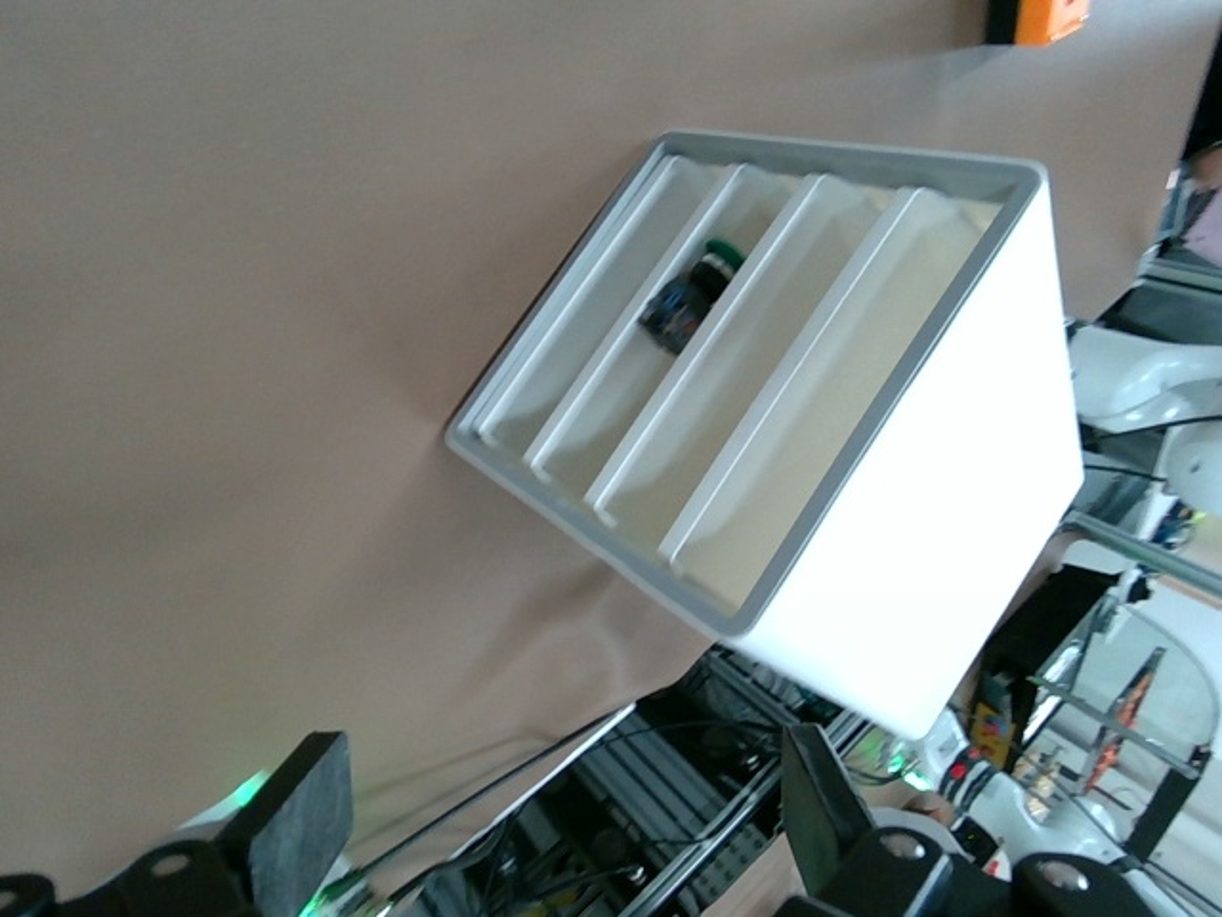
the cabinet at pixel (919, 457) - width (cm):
29
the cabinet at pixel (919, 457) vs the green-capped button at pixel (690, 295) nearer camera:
cabinet
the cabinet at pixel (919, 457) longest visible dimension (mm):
428
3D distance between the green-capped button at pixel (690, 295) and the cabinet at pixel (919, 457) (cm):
18
